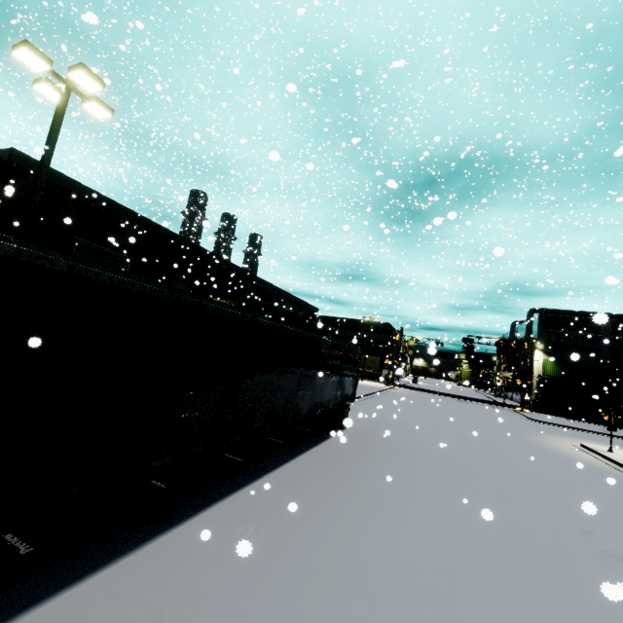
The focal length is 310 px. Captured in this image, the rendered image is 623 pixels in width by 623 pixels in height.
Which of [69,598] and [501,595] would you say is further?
[501,595]

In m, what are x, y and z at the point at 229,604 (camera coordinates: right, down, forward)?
(-1.06, 3.78, 4.02)

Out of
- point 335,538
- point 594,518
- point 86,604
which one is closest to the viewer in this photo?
point 86,604

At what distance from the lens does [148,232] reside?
23.1 meters

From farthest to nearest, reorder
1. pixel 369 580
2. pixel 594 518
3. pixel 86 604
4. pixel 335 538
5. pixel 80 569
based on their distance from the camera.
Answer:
pixel 594 518 → pixel 335 538 → pixel 369 580 → pixel 80 569 → pixel 86 604

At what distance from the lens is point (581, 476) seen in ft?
43.9

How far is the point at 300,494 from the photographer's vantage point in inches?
294

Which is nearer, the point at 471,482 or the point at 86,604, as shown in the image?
the point at 86,604

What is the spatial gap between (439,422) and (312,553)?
61.7 ft

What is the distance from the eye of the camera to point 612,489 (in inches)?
481

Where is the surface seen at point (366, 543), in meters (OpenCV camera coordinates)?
(1.04, 4.38, 5.87)

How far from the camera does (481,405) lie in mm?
41938

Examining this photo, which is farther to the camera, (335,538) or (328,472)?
(328,472)

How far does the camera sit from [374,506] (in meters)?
7.45

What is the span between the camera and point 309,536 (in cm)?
579

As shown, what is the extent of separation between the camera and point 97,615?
3580mm

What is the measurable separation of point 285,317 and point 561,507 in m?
21.1

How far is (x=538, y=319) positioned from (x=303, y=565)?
57.7m

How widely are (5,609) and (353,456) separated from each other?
9235 millimetres

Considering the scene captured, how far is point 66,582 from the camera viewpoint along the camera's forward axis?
3965mm

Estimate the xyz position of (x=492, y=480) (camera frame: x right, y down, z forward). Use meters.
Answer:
(6.30, 5.90, 10.88)

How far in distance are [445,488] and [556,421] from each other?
112ft

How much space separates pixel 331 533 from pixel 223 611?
2.63 meters
